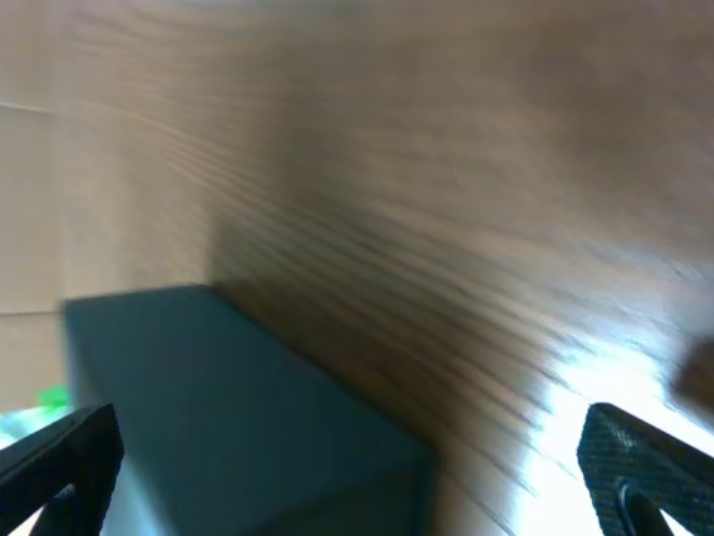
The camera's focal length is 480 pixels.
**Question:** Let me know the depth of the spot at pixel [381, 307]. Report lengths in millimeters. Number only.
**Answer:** 169

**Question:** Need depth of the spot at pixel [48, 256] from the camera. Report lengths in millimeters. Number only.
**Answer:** 917

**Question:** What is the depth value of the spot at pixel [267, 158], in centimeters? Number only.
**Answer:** 22.4

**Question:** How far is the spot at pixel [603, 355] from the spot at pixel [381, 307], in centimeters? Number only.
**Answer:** 7.6

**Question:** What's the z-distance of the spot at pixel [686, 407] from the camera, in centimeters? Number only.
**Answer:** 9.8

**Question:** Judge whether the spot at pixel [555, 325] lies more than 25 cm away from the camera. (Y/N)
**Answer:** N.

